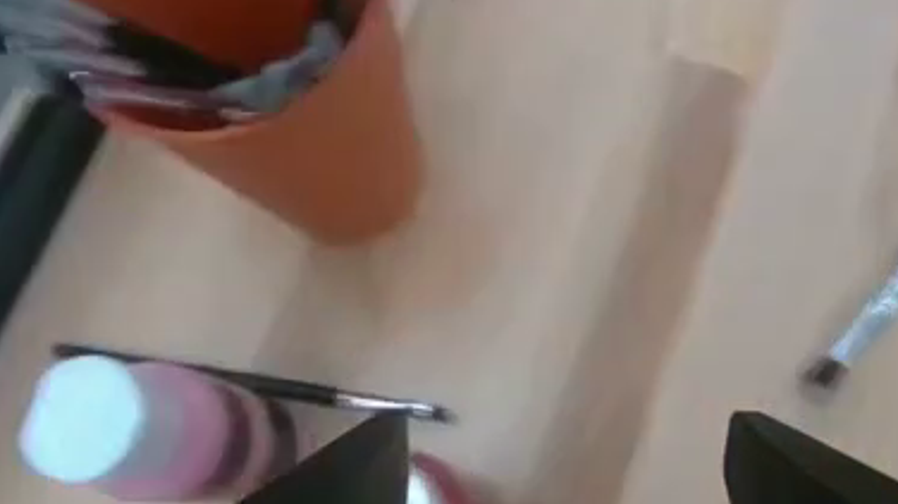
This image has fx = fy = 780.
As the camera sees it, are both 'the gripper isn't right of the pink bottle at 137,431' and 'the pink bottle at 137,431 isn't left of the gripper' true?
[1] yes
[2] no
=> [2] no
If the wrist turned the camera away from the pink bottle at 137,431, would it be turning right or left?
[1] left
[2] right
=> [2] right
